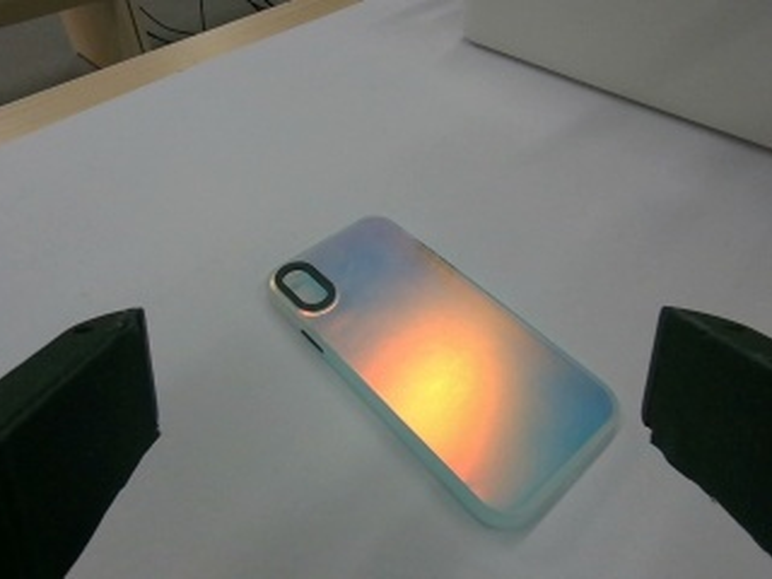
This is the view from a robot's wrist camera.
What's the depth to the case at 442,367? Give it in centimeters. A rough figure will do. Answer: Around 22 cm.
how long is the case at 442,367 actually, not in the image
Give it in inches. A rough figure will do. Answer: I'd guess 6 in.
